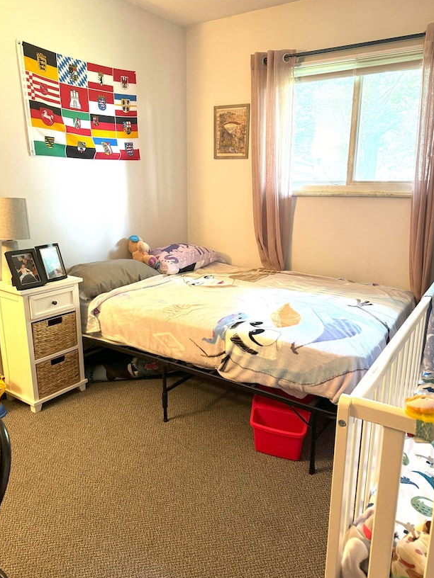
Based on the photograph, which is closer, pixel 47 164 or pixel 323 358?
pixel 323 358

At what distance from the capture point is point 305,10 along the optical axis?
3.00 m

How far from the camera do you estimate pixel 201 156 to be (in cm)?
376

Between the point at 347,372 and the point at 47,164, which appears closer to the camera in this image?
the point at 347,372

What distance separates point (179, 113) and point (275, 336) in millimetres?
2555

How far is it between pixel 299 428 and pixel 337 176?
1.99 meters

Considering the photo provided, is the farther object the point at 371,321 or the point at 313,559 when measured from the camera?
the point at 371,321

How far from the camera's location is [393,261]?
3.02 metres

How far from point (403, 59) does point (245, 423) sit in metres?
2.61

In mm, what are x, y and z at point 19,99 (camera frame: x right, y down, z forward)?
(-1209, -1162, 2512)

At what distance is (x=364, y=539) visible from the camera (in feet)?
3.43

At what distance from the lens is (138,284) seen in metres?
2.91

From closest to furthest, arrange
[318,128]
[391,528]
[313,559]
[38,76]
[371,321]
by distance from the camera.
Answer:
[391,528]
[313,559]
[371,321]
[38,76]
[318,128]

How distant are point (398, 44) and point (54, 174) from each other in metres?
2.47

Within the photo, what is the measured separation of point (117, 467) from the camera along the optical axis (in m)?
2.03

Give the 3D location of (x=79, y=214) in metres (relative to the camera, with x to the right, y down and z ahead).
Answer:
(-1.00, -0.54, 2.99)

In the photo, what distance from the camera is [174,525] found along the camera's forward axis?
5.54 ft

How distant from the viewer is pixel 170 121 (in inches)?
142

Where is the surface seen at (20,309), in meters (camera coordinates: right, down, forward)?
(-1.12, 0.12, 2.36)

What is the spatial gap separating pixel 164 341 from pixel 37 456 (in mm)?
872

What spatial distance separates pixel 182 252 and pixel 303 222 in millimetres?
1034

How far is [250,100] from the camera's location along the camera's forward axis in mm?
3368

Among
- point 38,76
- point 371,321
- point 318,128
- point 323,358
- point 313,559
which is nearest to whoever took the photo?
point 313,559
